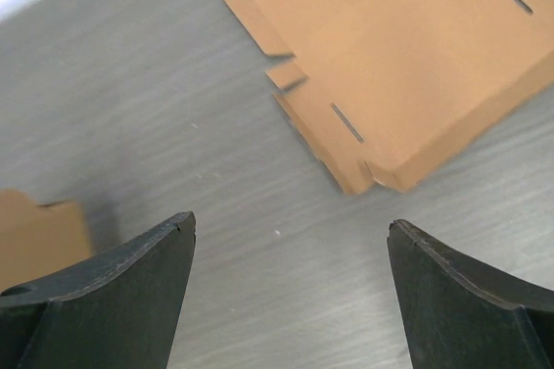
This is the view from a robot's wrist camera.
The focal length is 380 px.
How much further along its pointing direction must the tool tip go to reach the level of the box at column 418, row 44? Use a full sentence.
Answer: The approach-axis offset between the TCP and the box at column 418, row 44 is 26.3 centimeters.
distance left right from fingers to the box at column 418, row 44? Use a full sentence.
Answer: The side-to-side move that centers the gripper on the box at column 418, row 44 is 12.1 centimeters right.
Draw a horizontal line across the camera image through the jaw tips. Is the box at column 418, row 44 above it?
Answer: Yes.
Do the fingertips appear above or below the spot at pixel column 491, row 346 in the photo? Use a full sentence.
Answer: In the photo, the fingertips are above the spot at pixel column 491, row 346.
